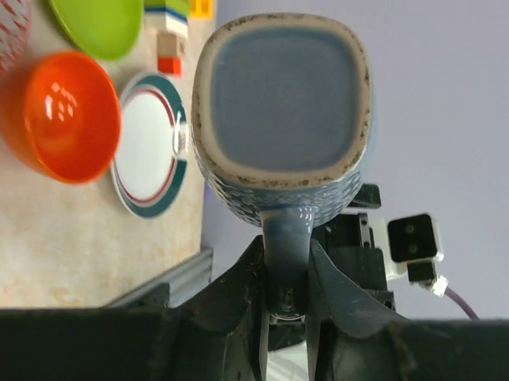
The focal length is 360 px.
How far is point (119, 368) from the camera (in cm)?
3.1
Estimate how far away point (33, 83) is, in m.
0.261
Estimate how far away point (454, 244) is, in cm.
72.6
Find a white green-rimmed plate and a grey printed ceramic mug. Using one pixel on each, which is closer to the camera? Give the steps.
White green-rimmed plate: at (148, 169), depth ≈ 51.3 cm
Grey printed ceramic mug: at (283, 99), depth ≈ 8.5 cm
Compare the depths: 8.5 < 51.3
Closer to the camera: grey printed ceramic mug
